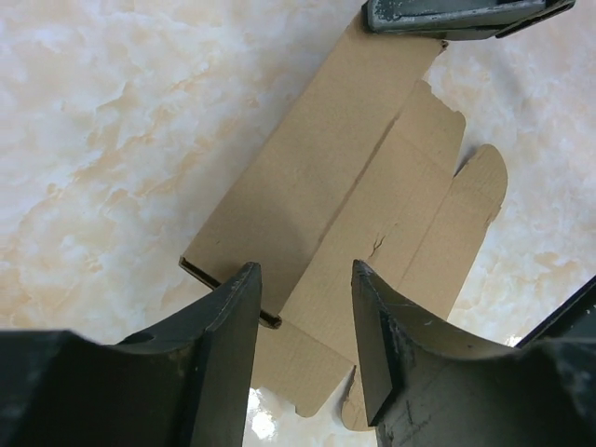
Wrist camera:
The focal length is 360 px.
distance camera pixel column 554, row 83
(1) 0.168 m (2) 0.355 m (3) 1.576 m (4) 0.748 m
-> 2
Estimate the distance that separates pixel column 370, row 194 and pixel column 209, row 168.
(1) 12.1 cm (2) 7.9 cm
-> 1
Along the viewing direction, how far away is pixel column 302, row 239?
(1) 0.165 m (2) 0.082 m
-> 1
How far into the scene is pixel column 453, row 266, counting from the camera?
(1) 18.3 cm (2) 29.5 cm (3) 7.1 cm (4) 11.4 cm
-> 2
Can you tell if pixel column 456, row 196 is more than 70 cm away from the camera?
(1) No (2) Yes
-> 1
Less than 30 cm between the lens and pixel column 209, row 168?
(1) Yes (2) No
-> 1
